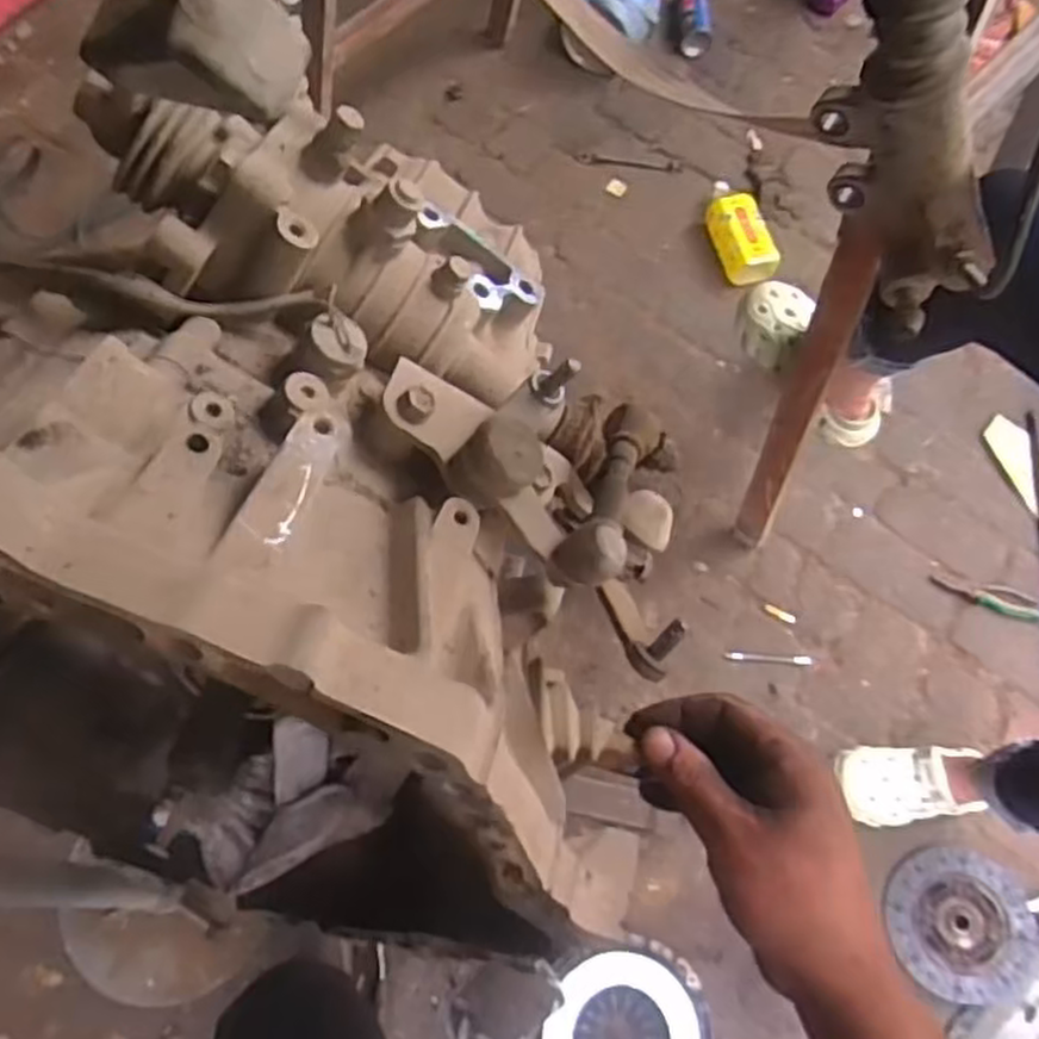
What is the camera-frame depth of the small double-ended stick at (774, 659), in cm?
143.2
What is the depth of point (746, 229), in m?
1.56
